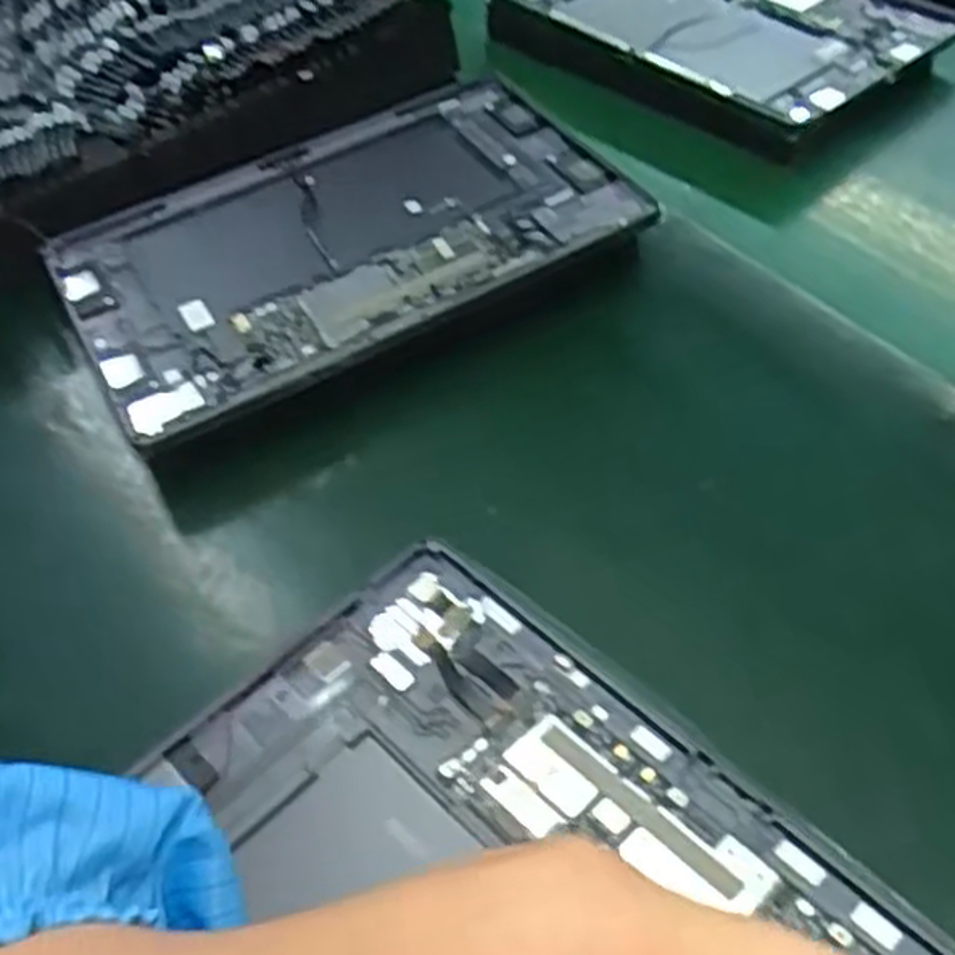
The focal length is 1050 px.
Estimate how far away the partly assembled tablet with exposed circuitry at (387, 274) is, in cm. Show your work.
Endpoints: (89, 362), (589, 148)
True size ≈ 26.0 cm
Size in pixels = sqrt((589 - 89)^2 + (362 - 148)^2) = 544 px
Distance from the camera = focal length * true size / size in pixels = 1050 * 26.0 / 544 = 50.2 cm
